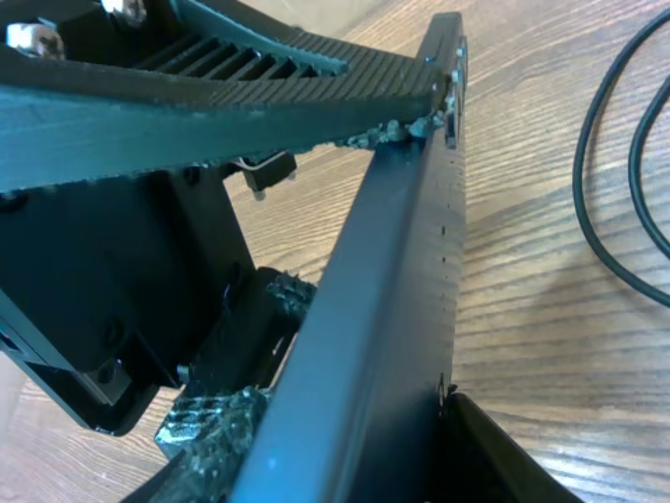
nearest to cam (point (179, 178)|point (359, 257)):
point (359, 257)
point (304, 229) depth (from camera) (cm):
39.8
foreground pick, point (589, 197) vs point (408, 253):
point (408, 253)
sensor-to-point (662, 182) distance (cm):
20.7
